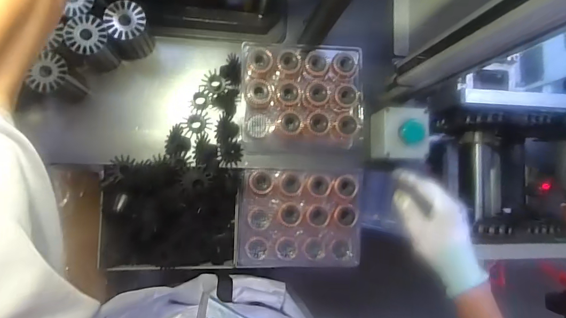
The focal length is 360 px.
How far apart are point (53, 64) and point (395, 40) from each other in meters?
0.54

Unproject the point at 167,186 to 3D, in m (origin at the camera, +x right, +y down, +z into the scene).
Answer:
(-0.171, 0.041, 0.540)

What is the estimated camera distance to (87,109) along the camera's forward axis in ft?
1.84

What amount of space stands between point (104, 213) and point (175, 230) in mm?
115

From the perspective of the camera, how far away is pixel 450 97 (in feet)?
2.10

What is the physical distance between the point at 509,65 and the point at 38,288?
757mm

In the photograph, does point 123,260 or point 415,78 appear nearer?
point 415,78

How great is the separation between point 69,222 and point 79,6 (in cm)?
30.3

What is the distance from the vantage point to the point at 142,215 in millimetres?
552

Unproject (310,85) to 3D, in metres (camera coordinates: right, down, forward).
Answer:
(0.042, -0.113, 0.558)

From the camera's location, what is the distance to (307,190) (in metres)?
0.57

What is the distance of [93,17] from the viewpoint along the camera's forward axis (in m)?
0.49

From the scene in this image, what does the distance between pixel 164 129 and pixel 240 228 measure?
0.20m

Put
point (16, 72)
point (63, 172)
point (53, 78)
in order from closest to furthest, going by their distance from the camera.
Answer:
1. point (16, 72)
2. point (53, 78)
3. point (63, 172)

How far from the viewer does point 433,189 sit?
46.1 centimetres

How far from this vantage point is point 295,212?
1.862 feet

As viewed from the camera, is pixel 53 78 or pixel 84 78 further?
pixel 84 78

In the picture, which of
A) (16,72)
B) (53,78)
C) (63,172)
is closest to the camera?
(16,72)

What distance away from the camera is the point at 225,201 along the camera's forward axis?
0.58 meters

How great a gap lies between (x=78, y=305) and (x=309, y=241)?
40.4 cm

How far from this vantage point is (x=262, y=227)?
58.3 cm

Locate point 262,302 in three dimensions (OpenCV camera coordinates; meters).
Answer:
(-0.031, 0.219, 0.557)

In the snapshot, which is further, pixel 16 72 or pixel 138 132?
pixel 138 132
